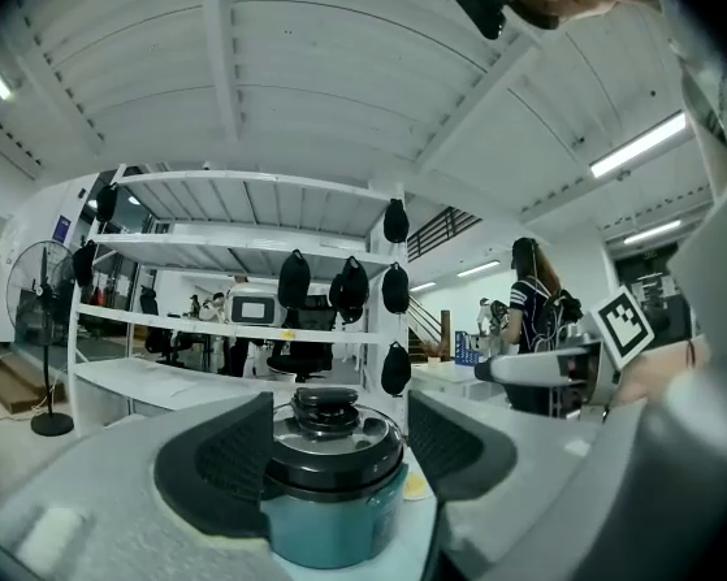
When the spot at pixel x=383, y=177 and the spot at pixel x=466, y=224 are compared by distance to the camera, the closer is the spot at pixel x=383, y=177.
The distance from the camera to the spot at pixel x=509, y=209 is 2.60 m.
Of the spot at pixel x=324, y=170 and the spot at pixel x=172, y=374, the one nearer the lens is the spot at pixel x=172, y=374.
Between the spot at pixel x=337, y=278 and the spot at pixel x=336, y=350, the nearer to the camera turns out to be the spot at pixel x=337, y=278.
